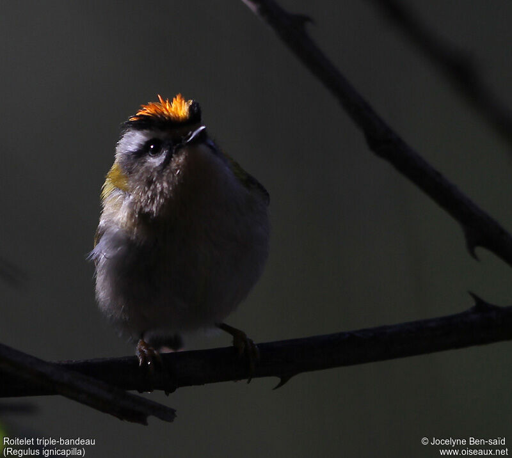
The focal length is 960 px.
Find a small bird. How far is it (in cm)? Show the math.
Position in the image: (176, 232)
Edges: (176, 96), (178, 347)
Span in the image = √((178 - 176)² + (347 - 96)²) = 251 px
Real span ≈ 6.5 cm
Depth = focal length × real span / span in the image = 960 × 6.5 / 251 = 24.9 cm
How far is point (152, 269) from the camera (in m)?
0.243
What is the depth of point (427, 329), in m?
0.214
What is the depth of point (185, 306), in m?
0.251
